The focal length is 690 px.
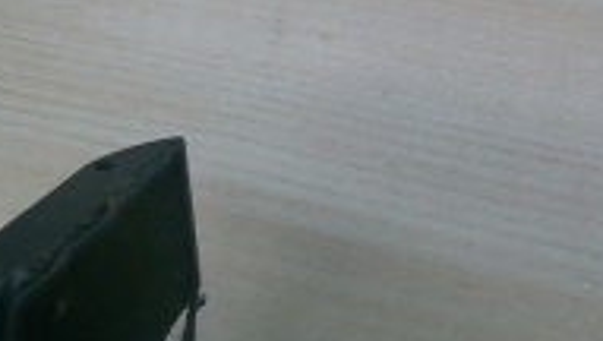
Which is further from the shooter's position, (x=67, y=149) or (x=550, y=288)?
(x=67, y=149)

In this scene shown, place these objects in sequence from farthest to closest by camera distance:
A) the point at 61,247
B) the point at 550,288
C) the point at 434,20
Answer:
1. the point at 434,20
2. the point at 550,288
3. the point at 61,247

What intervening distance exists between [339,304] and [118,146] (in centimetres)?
5.2

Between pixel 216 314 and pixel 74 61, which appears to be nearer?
pixel 216 314

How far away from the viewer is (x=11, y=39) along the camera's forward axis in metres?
0.153

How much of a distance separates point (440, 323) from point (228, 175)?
4.7 centimetres

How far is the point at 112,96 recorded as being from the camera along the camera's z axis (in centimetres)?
14.3

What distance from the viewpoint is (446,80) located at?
0.129 m

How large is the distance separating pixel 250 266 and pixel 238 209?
1.1cm

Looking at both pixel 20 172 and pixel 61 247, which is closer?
pixel 61 247

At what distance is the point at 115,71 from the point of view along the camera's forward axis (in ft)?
0.473

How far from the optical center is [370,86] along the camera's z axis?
132 millimetres

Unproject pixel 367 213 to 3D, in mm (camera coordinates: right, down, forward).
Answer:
(12, 8, 122)

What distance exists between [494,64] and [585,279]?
0.044 m

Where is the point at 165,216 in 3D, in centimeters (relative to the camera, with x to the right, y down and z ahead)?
(-1.5, 0.5, 8.6)

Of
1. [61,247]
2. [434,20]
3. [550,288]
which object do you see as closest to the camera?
[61,247]

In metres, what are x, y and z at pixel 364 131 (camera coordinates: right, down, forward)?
(0.012, -0.007, 0.129)

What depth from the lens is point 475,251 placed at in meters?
0.115

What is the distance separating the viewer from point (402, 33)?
135mm

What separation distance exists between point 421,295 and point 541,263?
21mm

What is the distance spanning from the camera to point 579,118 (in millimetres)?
119

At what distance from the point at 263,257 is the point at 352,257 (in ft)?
0.051

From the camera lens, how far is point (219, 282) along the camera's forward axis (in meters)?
0.124
